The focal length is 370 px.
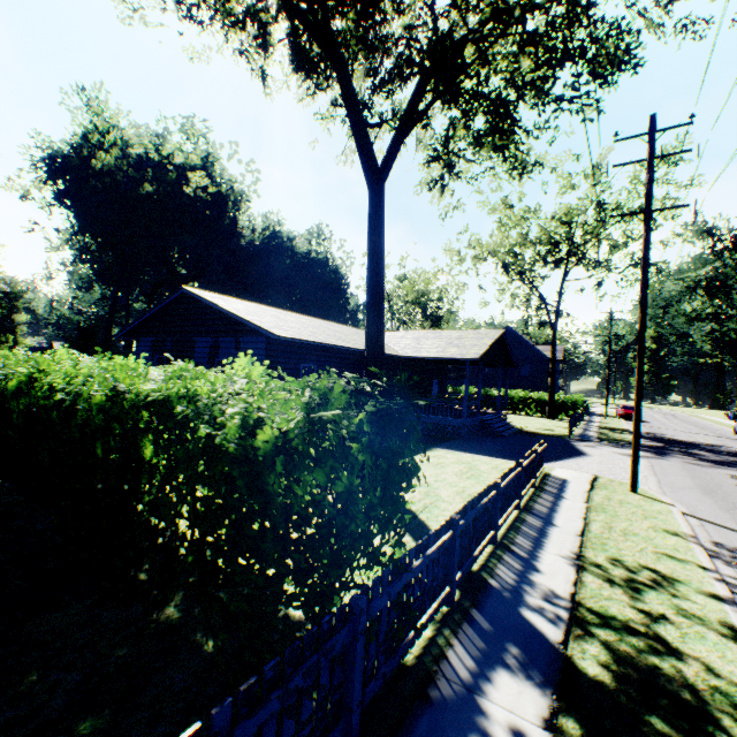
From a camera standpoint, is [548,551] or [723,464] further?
[723,464]

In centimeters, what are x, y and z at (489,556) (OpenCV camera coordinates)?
(222, 343, 672)

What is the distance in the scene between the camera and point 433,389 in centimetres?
2908

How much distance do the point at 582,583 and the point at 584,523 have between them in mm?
3115

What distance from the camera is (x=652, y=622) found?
16.7ft

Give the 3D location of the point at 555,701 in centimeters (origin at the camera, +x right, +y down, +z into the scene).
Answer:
(189, 336, 371)

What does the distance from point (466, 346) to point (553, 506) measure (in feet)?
43.1

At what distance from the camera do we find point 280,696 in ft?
8.10

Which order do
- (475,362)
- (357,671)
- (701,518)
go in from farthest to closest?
(475,362) → (701,518) → (357,671)

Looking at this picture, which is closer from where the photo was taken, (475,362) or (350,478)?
(350,478)

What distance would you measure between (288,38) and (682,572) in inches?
863

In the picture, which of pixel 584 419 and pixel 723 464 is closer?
pixel 723 464

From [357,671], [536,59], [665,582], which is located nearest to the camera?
[357,671]

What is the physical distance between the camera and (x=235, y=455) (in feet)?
12.3

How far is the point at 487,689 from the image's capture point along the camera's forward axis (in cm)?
381

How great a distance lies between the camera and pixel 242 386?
394cm

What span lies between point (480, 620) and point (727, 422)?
198 feet

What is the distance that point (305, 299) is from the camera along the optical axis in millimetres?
54375

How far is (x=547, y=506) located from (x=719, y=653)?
519 centimetres

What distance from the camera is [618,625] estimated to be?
4.96 metres

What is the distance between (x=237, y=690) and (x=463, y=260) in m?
40.0

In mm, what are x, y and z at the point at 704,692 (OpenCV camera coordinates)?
(3585, 3462, 3936)

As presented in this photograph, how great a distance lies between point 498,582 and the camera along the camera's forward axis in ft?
19.2
